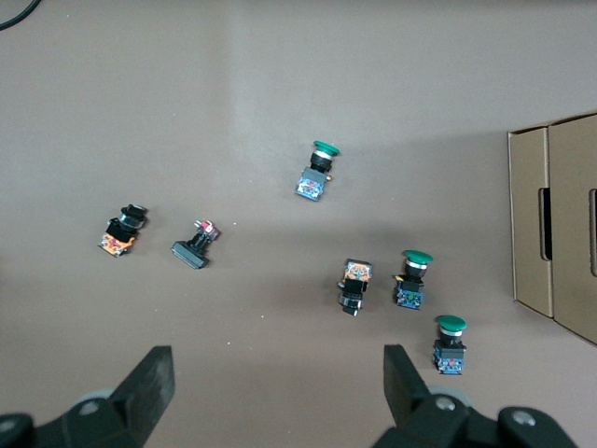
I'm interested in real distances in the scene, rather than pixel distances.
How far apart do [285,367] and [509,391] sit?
339mm

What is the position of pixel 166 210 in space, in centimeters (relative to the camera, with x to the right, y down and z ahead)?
(-19.8, -2.2, 53.1)

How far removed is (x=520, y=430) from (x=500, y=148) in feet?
1.619

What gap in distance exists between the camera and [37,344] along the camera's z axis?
1.846 ft

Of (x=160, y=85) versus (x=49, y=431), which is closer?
(x=49, y=431)

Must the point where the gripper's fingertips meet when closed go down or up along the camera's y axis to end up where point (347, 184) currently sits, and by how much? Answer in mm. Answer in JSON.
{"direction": "up", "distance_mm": 118}

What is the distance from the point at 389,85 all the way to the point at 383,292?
0.967ft

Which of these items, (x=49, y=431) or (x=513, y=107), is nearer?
(x=49, y=431)

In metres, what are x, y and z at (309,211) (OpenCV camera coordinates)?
(0.012, -0.020, 0.523)

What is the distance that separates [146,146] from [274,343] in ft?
1.143

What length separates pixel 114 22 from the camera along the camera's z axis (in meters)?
0.506

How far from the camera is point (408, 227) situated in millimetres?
519

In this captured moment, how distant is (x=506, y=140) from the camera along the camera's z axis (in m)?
0.500

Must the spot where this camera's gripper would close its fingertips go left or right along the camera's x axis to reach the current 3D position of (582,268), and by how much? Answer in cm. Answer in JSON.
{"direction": "right", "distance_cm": 30.9}

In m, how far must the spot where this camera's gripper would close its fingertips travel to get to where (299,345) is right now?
0.400

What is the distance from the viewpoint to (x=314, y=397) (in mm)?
552

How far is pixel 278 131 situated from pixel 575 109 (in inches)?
16.15

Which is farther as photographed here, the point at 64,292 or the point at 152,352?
the point at 64,292

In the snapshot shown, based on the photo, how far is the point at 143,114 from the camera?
518mm

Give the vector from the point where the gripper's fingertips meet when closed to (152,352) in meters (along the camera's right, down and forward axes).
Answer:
(-0.049, -0.009, -0.020)

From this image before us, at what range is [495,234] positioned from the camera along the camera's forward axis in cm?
51.4

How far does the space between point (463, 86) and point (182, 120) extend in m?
0.397

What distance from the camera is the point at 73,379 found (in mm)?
566

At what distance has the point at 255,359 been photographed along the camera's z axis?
55.0 cm

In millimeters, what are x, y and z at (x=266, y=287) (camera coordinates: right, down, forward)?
(-52, 93, 537)

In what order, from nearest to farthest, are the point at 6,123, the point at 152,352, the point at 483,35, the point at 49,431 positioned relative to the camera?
the point at 49,431 < the point at 152,352 < the point at 483,35 < the point at 6,123

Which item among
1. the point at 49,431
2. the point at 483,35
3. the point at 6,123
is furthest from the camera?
the point at 6,123
